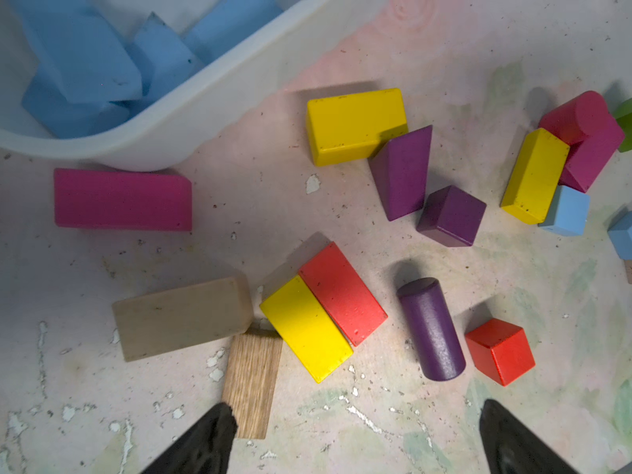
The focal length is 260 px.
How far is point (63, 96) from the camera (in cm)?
12.1
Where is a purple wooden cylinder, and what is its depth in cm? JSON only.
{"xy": [431, 328], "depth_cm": 16.8}
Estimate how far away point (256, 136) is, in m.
0.169
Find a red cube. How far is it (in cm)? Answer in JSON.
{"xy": [500, 350], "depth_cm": 18.0}
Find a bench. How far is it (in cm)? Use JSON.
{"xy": [394, 49], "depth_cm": 18.6}
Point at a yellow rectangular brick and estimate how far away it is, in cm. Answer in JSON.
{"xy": [533, 173], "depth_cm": 19.6}
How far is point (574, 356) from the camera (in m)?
0.229
